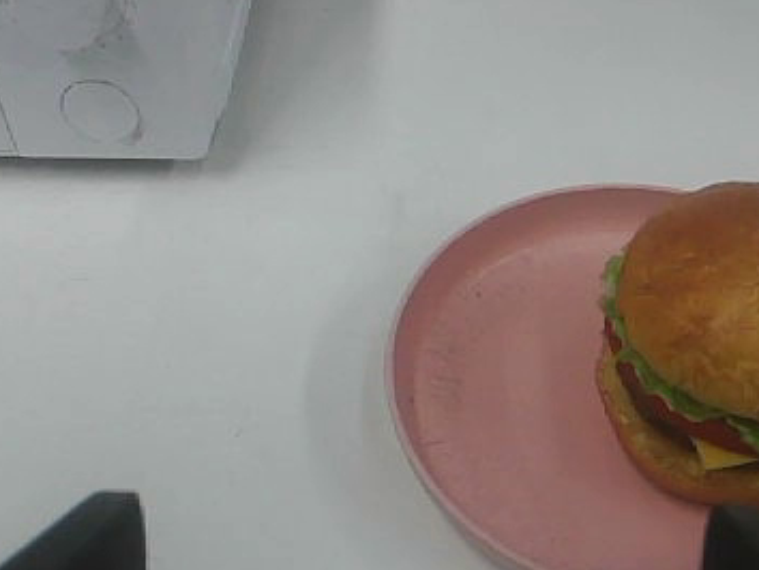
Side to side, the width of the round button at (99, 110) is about 3.5 cm.
